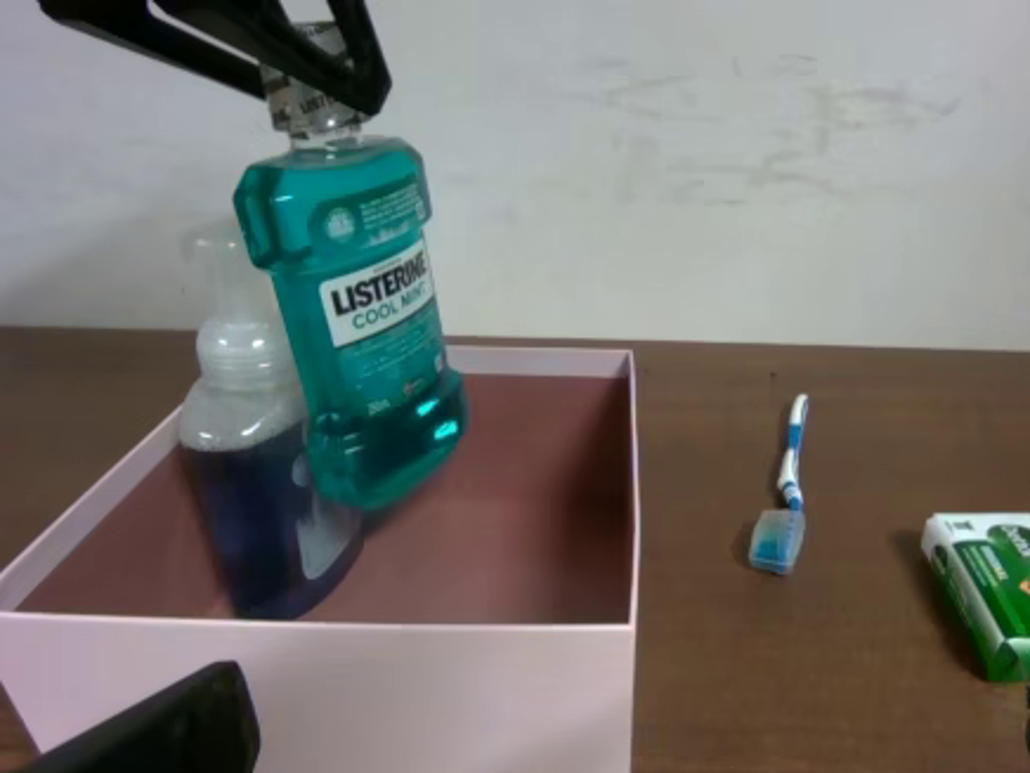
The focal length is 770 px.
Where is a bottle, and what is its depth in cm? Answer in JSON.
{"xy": [331, 199], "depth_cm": 24.4}
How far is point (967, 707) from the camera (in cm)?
30.6
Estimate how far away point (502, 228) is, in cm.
58.8
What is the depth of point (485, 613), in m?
0.347
